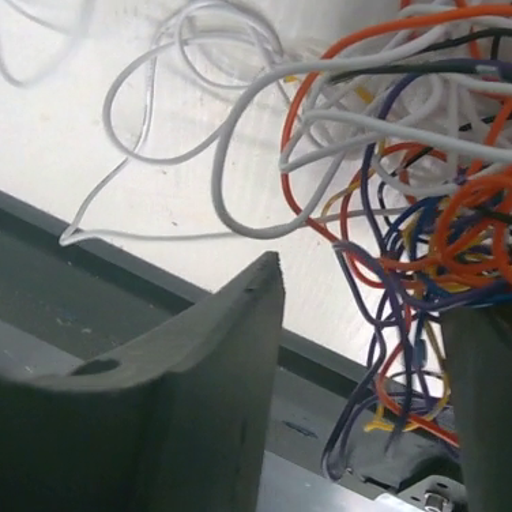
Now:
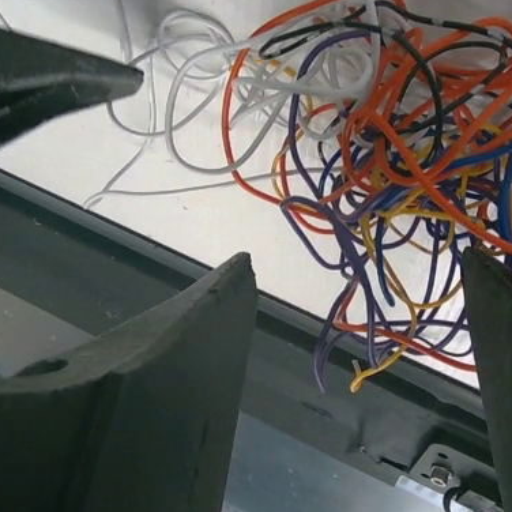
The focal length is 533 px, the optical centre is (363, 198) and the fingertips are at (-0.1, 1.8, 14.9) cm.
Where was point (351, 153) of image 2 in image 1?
[451, 224]
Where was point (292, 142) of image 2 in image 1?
[362, 183]
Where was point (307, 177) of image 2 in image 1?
[374, 224]
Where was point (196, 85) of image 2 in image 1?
[217, 91]
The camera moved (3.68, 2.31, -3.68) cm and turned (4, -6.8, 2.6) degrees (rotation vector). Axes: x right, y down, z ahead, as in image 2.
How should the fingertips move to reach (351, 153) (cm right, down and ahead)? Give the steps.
In image 1: (451, 224)
Lens distortion: small
Without the rotation = (451, 224) rotated by (-4, 6.8, -2.6) degrees = (520, 257)
Shift in x = 520 - 351 = 169 px
Pixels from centre = 520 - 363 = 157 px
Depth = (focal length * move right - pixels from centre * move ahead) / shift = (533 * 3.68 - 157 * (-3.68)) / 169 = (1961.44 - (-577.76)) / 169 = 2539.2 / 169 = 15.0 cm
Right of the camera = (x - centre x) * depth / focal length = (351 - 363) * 15.0 / 533 = -0.3 cm
Down from the camera = (y - centre y) * depth / focal length = (153 - 198) * 15.0 / 533 = -1.3 cm
From the fingertips = (right, down, depth) - fingertips = (-0.3, -1.3, 15.0) - (-0.1, 1.8, 14.9) = (-0.2, -3.1, 0.1) cm
Is that point where the fingertips would close? no
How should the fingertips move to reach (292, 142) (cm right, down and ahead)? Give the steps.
In image 1: (362, 183)
Lens distortion: small
Without the rotation = (362, 183) rotated by (-4, 6.8, -2.6) degrees = (426, 219)
Shift in x = 426 - 292 = 134 px
Pixels from centre = 426 - 363 = 63 px
Depth = (focal length * move right - pixels from centre * move ahead) / shift = (533 * 3.68 - 63 * (-3.68)) / 134 = (1961.44 - (-231.84)) / 134 = 2193.28 / 134 = 16.4 cm
Right of the camera = (x - centre x) * depth / focal length = (292 - 363) * 16.4 / 533 = -2.2 cm
Down from the camera = (y - centre y) * depth / focal length = (142 - 198) * 16.4 / 533 = -1.7 cm
From the fingertips = (right, down, depth) - fingertips = (-2.2, -1.7, 16.4) - (-0.1, 1.8, 14.9) = (-2.1, -3.5, 1.5) cm
Is that point where the fingertips would close? no
